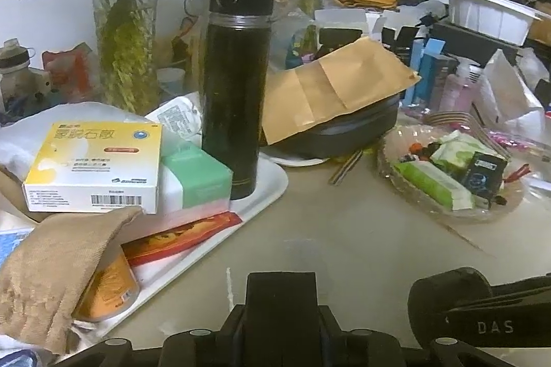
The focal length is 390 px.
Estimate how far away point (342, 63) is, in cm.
48.5
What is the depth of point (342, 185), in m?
0.483
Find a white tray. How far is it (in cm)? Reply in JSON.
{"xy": [270, 184], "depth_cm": 44.4}
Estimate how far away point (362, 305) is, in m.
0.327
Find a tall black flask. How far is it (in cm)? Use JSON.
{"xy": [238, 34], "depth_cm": 32.5}
